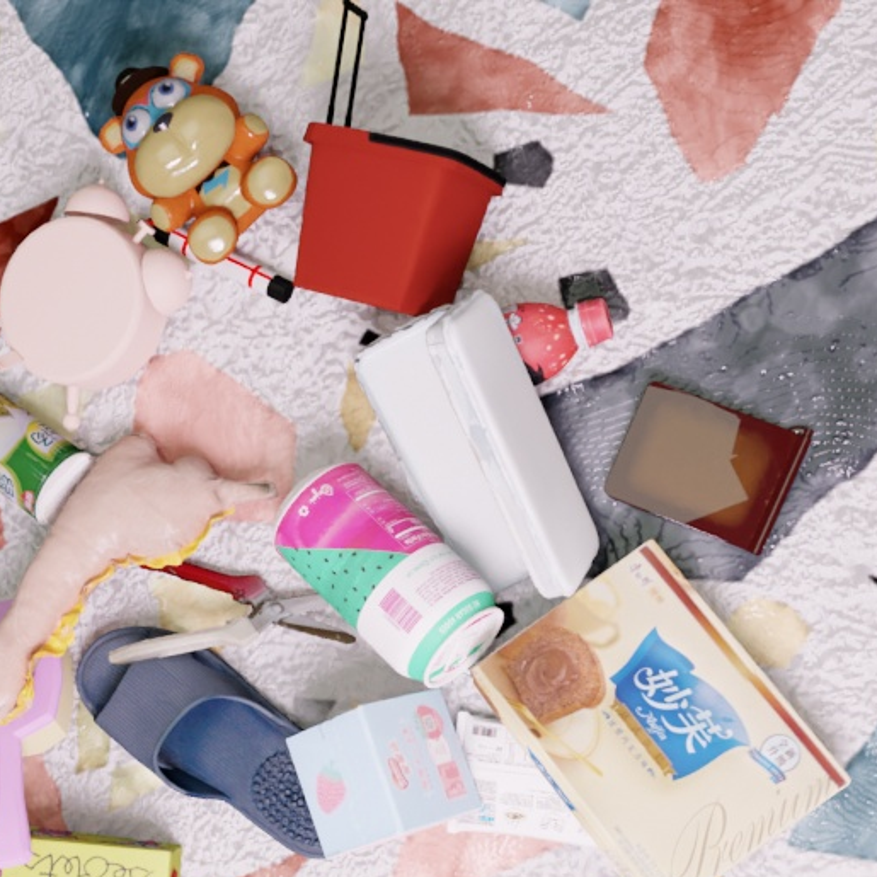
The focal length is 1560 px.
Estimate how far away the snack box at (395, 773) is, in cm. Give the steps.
Opposite edges: (304, 796), (462, 744)
Real size ≈ 11.7 cm
Size in pixels = √((462 - 304)² + (796 - 744)²) = 166 px
Distance = focal length × real size / size in pixels = 1560 × 11.7 / 166 = 110.0 cm
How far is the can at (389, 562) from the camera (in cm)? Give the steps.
Opposite edges: (295, 488), (475, 662)
Real size ≈ 17.9 cm
Size in pixels = √((475 - 295)² + (662 - 488)²) = 250 px
Distance = focal length × real size / size in pixels = 1560 × 17.9 / 250 = 111.7 cm
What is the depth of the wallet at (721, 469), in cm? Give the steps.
Opposite edges: (626, 431), (788, 494)
Real size ≈ 12.1 cm
Size in pixels = √((788 - 626)² + (494 - 431)²) = 174 px
Distance = focal length × real size / size in pixels = 1560 × 12.1 / 174 = 108.5 cm
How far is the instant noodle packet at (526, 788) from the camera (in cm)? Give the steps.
Opposite edges: (447, 827), (582, 827)
Real size ≈ 9.5 cm
Size in pixels = 582 - 447 = 135 px
Distance = focal length × real size / size in pixels = 1560 × 9.5 / 135 = 109.8 cm
